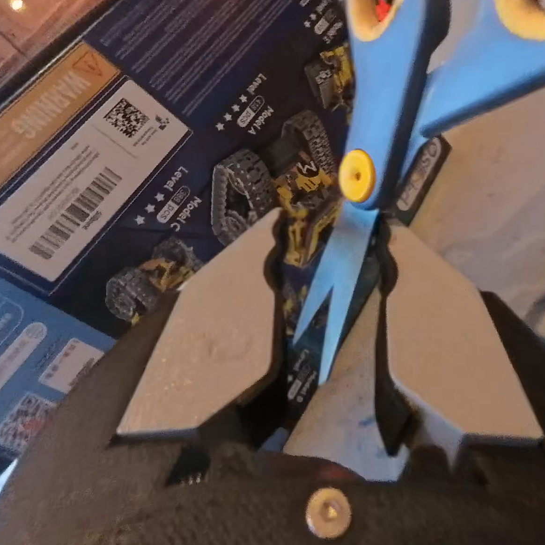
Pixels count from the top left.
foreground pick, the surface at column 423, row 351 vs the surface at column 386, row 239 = surface at column 423, row 351
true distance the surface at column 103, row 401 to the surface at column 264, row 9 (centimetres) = 24
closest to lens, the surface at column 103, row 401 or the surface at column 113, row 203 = surface at column 103, row 401
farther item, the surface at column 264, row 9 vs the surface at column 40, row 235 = surface at column 264, row 9
